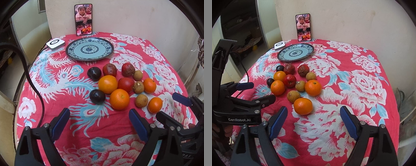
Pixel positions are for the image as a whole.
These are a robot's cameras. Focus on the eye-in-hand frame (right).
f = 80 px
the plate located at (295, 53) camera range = 286 millimeters
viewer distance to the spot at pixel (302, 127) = 126 millimeters
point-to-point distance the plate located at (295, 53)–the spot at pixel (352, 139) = 321 millimeters
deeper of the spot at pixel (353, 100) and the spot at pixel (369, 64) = the spot at pixel (369, 64)
